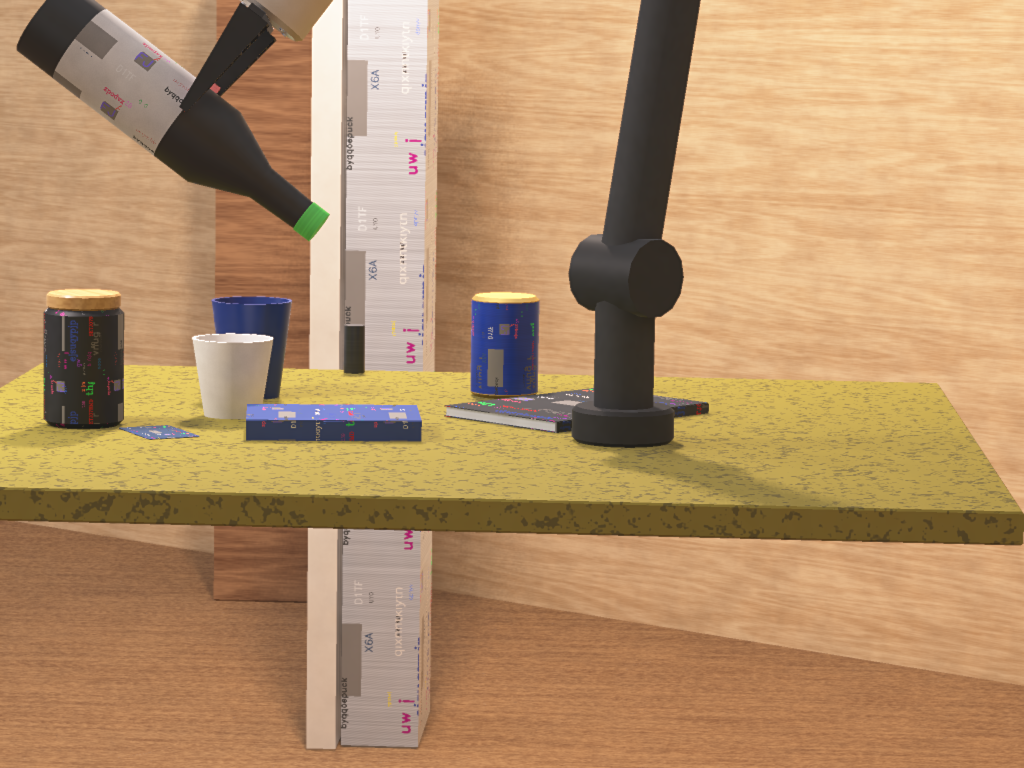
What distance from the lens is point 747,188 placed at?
19.501 ft

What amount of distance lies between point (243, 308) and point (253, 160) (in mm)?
677

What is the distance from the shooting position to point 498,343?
11.403ft

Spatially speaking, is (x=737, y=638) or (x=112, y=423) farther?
(x=737, y=638)

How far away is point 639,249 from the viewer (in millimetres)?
3112

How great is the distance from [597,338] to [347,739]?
2.104 metres

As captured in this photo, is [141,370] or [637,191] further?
[141,370]

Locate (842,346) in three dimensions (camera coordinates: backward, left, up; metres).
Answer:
(-5.849, -0.603, 0.068)

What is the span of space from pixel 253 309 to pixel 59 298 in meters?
0.292

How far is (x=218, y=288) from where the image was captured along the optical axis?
625.5 cm

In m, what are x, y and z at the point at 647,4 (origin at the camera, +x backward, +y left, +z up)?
(-3.147, -0.133, 0.372)

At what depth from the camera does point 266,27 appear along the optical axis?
2.738 meters

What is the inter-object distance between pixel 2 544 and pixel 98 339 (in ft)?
12.516

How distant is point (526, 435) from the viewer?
3.210 metres

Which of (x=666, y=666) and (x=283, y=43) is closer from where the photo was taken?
(x=666, y=666)

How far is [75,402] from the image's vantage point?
3.193 meters

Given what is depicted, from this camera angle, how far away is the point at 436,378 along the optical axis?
144.03 inches
